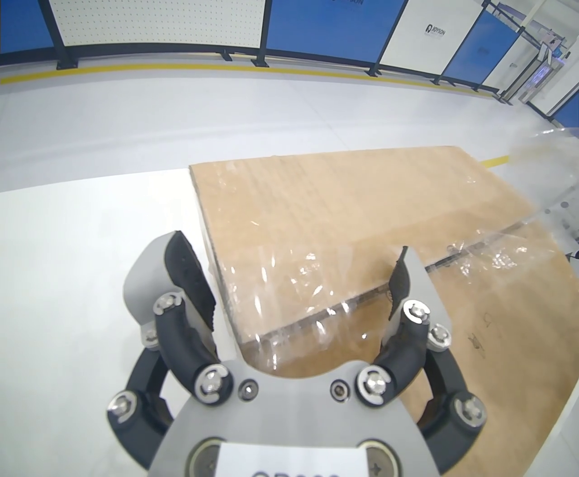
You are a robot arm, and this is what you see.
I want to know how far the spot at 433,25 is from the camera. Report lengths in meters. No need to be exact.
2.4m
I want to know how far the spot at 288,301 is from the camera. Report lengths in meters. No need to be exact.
0.1m
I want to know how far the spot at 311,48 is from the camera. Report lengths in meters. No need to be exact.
2.1m
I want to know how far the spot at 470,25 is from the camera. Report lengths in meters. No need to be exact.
2.5m
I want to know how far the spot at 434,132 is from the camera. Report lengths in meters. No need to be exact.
2.1m
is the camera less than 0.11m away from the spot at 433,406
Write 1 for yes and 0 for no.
1
